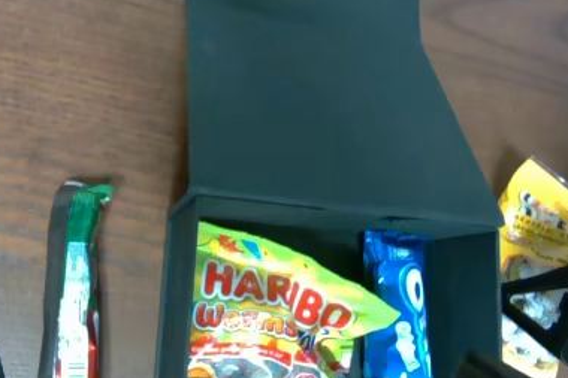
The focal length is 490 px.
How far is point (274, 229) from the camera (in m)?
0.338
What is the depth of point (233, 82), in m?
0.311
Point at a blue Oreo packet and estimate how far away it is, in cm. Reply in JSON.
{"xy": [396, 368], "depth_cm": 31.3}
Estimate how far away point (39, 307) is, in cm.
30.1
